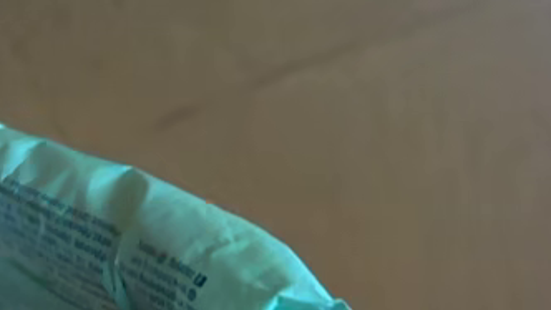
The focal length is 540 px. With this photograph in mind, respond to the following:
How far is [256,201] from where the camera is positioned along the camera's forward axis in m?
0.326

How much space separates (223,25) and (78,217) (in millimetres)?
180

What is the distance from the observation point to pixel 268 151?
1.000ft

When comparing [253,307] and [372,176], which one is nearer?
[253,307]

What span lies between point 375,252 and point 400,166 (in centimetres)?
7.1

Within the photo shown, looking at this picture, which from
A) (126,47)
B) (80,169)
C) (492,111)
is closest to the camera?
(80,169)

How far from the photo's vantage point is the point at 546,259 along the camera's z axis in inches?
14.34

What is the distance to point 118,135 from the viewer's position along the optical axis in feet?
0.956

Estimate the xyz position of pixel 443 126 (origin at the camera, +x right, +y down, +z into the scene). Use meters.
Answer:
(0.087, -0.014, 0.300)

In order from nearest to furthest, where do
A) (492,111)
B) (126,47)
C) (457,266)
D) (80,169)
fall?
1. (80,169)
2. (126,47)
3. (492,111)
4. (457,266)

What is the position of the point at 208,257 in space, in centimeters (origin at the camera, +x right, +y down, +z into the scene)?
(-1.1, 1.6, 8.4)

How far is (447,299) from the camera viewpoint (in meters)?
0.387

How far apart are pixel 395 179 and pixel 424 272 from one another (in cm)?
8.5

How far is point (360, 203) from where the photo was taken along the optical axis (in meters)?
0.331

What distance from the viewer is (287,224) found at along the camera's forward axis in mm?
339

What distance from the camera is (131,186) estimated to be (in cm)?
9.7

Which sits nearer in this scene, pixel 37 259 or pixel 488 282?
pixel 37 259

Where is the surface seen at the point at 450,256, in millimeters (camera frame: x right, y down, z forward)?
(111, 66, 361)

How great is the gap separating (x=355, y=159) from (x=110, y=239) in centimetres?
23.2

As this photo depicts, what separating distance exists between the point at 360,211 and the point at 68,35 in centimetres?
19.5

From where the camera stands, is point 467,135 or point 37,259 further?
point 467,135

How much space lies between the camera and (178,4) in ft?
0.824

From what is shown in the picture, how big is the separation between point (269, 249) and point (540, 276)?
34.3 centimetres
